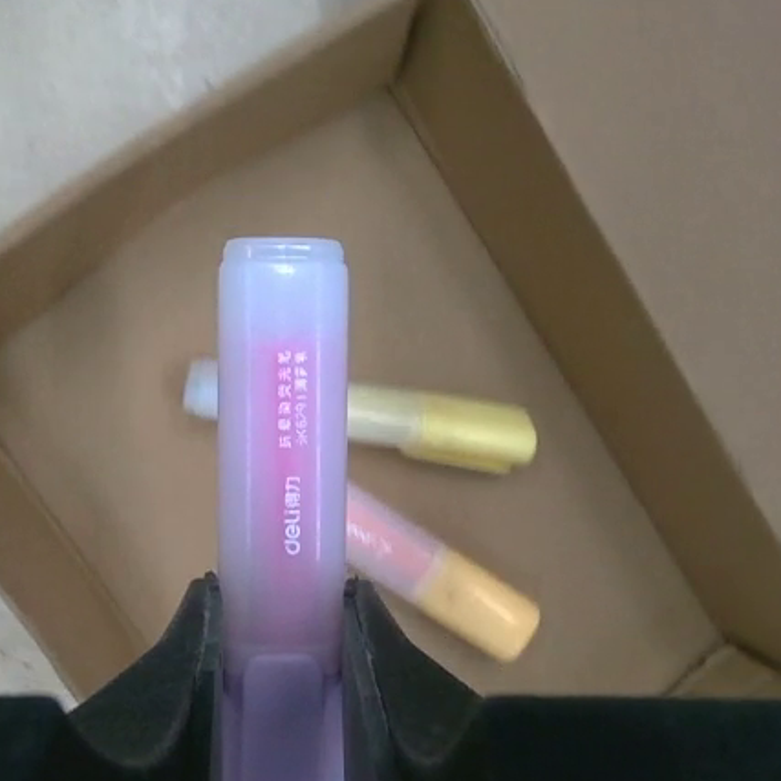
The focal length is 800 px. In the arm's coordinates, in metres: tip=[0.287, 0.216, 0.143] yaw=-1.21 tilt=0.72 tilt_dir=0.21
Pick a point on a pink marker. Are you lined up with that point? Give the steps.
Pink marker: pixel (282, 273)
Where the gripper would land if lowered vertically: (290, 570)
Gap right in the picture: about -0.002 m
Gap up in the picture: about 0.054 m
Picture right, in the arm's axes = (cos(yaw), sin(yaw)) = (cos(-1.21), sin(-1.21)) = (0.353, -0.936)
Picture up, in the arm's axes = (-sin(yaw), cos(yaw)) = (0.936, 0.353)
Move = gap right * picture right + gap up * picture up = -0.002 * (0.353, -0.936) + 0.054 * (0.936, 0.353) = (0.050, 0.021) m
Target = tip + move = (0.287, 0.216) + (0.050, 0.021) = (0.337, 0.237) m
Length of the move = sqrt(0.050^2 + 0.021^2) = 0.054 m
Lined up (within 0.02 m)? 0.054 >= 0.02, so no
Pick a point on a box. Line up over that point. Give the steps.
Box: pixel (520, 134)
Where the gripper would land if lowered vertically: (290, 570)
Gap right in the picture: about 0.077 m
Gap up in the picture: about 0.103 m
Picture right, in the arm's axes = (cos(yaw), sin(yaw)) = (cos(-1.21), sin(-1.21)) = (0.353, -0.936)
Picture up, in the arm's axes = (-sin(yaw), cos(yaw)) = (0.936, 0.353)
Move = gap right * picture right + gap up * picture up = 0.077 * (0.353, -0.936) + 0.103 * (0.936, 0.353) = (0.124, -0.036) m
Target = tip + move = (0.287, 0.216) + (0.124, -0.036) = (0.411, 0.180) m
Length of the move = sqrt(0.124^2 + (-0.036)^2) = 0.129 m
Lined up already (within 0.02 m)? 0.129 >= 0.02, so no
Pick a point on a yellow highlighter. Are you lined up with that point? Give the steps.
Yellow highlighter: pixel (460, 432)
Where the gripper would land if lowered vertically: (290, 570)
Gap right in the picture: about 0.069 m
Gap up in the picture: about 0.013 m
Picture right, in the arm's axes = (cos(yaw), sin(yaw)) = (cos(-1.21), sin(-1.21)) = (0.353, -0.936)
Picture up, in the arm's axes = (-sin(yaw), cos(yaw)) = (0.936, 0.353)
Move = gap right * picture right + gap up * picture up = 0.069 * (0.353, -0.936) + 0.013 * (0.936, 0.353) = (0.037, -0.060) m
Target = tip + move = (0.287, 0.216) + (0.037, -0.060) = (0.324, 0.156) m
Length of the move = sqrt(0.037^2 + (-0.060)^2) = 0.070 m
Lined up (within 0.02 m)? 0.070 >= 0.02, so no
